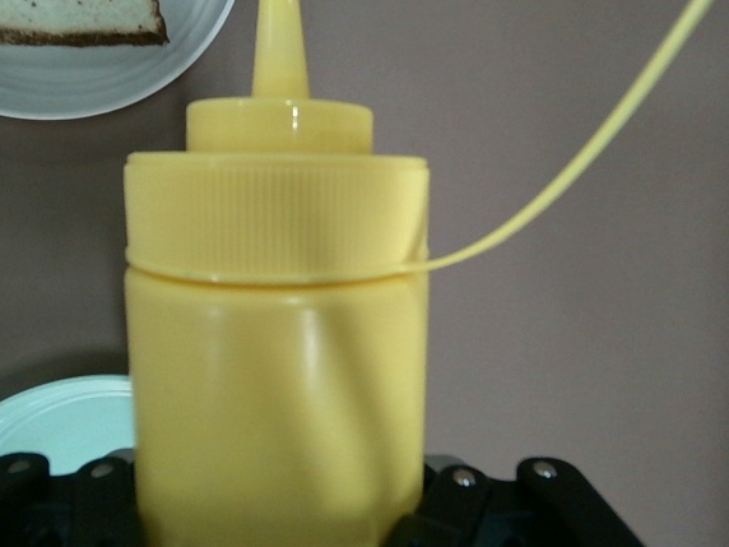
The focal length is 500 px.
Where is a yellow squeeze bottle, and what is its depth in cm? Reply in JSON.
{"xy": [277, 337], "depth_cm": 7.9}
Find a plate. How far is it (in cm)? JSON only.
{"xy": [45, 82], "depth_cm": 24.5}
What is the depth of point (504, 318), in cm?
33.2
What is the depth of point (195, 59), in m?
0.245
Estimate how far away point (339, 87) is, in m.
0.286
